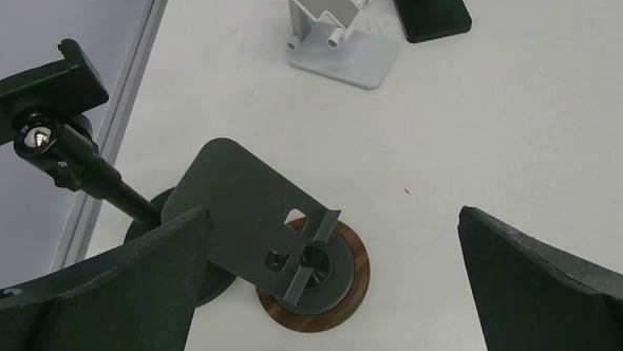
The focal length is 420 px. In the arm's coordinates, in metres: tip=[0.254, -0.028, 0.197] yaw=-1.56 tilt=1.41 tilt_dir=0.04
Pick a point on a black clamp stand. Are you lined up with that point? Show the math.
Black clamp stand: at (52, 109)
Going straight down, the gripper lands at: (378, 315)
Error right in the image ≈ -0.168 m
Error up in the image ≈ 0.086 m
Image right, in the arm's axes = (cos(yaw), sin(yaw)) = (cos(-1.56), sin(-1.56)) = (0.011, -1.000)
Image up, in the arm's axes = (-sin(yaw), cos(yaw)) = (1.000, 0.011)
Move = error right * image right + error up * image up = -0.168 * (0.011, -1.000) + 0.086 * (1.000, 0.011) = (0.084, 0.169) m
Target = tip + move = (0.254, -0.028) + (0.084, 0.169) = (0.338, 0.141) m
Distance to move = sqrt(0.084^2 + 0.169^2) = 0.189 m
Lined up (within 0.02 m)? 0.189 >= 0.02, so no
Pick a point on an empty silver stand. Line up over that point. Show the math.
Empty silver stand: at (328, 14)
Going straight down, the gripper lands at: (378, 315)
Error right in the image ≈ -0.027 m
Error up in the image ≈ 0.250 m
Image right, in the arm's axes = (cos(yaw), sin(yaw)) = (cos(-1.56), sin(-1.56)) = (0.011, -1.000)
Image up, in the arm's axes = (-sin(yaw), cos(yaw)) = (1.000, 0.011)
Move = error right * image right + error up * image up = -0.027 * (0.011, -1.000) + 0.250 * (1.000, 0.011) = (0.250, 0.030) m
Target = tip + move = (0.254, -0.028) + (0.250, 0.030) = (0.504, 0.002) m
Distance to move = sqrt(0.250^2 + 0.030^2) = 0.252 m
Already lined up (within 0.02 m)? 0.252 >= 0.02, so no
